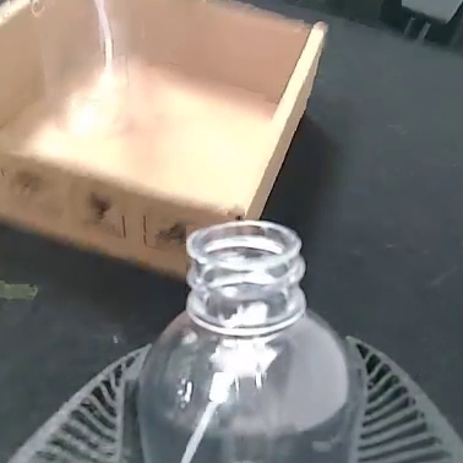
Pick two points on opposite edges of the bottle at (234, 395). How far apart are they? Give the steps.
Real size ≈ 4.2 cm
Endpoints: (139, 395), (360, 395)
Size in pixels = 360 - 139 = 221 px
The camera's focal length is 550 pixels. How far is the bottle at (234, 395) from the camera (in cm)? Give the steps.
Distance = focal length * real size / size in pixels = 550 * 4.2 / 221 = 10.5 cm
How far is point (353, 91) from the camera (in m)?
0.330
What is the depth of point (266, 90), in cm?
31.6
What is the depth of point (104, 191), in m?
0.212
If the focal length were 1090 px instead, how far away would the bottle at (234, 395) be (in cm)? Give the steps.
Distance = focal length * real size / size in pixels = 1090 * 4.2 / 221 = 20.7 cm
